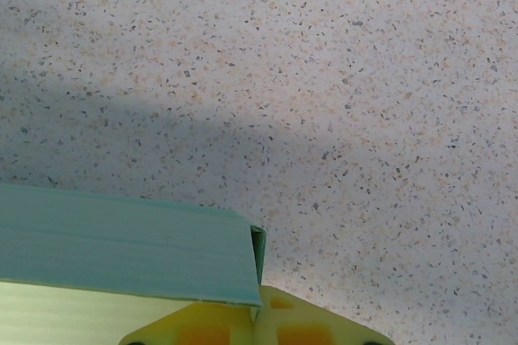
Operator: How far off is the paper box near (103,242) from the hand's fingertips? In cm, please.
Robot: About 4.1 centimeters.
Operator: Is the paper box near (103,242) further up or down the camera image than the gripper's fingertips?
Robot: Up.
